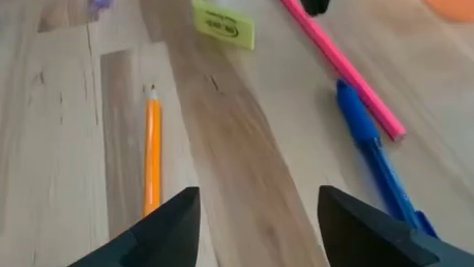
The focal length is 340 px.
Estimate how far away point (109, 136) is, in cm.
18.2
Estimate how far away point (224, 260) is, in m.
0.14
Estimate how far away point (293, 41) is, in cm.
22.1
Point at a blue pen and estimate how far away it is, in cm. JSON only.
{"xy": [364, 132], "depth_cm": 16.8}
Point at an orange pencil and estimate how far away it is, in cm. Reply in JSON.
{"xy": [153, 125], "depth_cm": 18.0}
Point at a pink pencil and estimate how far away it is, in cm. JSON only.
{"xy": [381, 111], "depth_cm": 17.9}
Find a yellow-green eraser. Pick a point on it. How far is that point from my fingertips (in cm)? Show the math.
Where the fingertips would meet: at (264, 200), depth ≈ 10.9 cm
Yellow-green eraser: at (221, 23), depth ≈ 21.5 cm
Ahead = object depth − fingertip depth = 21.5 − 10.9 = 10.6 cm
Right of the fingertips ≈ -1.7 cm
Down from the fingertips ≈ -9.5 cm
Total distance = √(ahead² + right² + down²) = √(10.6² + (-1.7)² + (-9.5)²) = 14.3 cm
